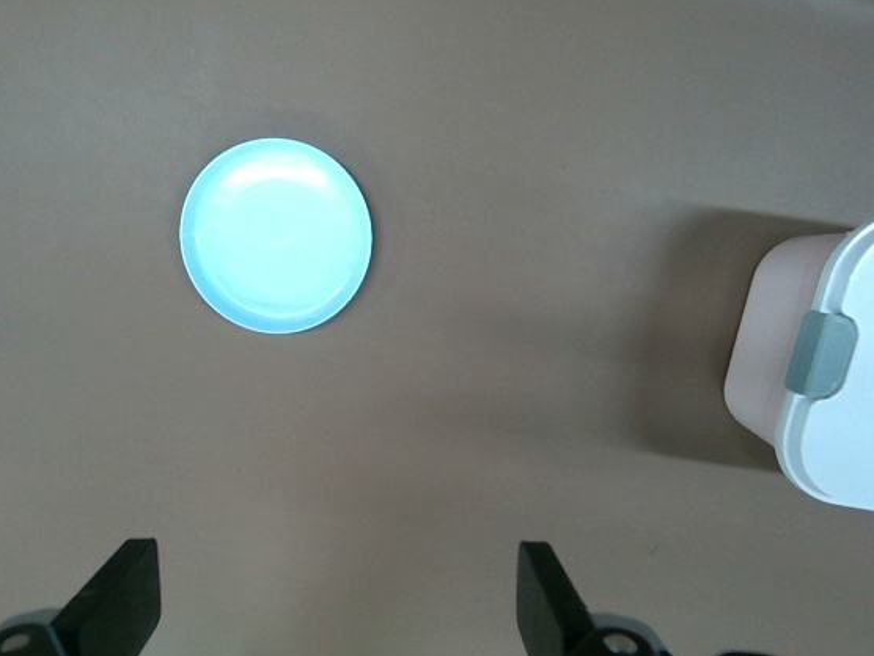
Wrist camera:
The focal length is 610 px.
The width of the blue plate at (274, 232) is 18.6 centimetres.
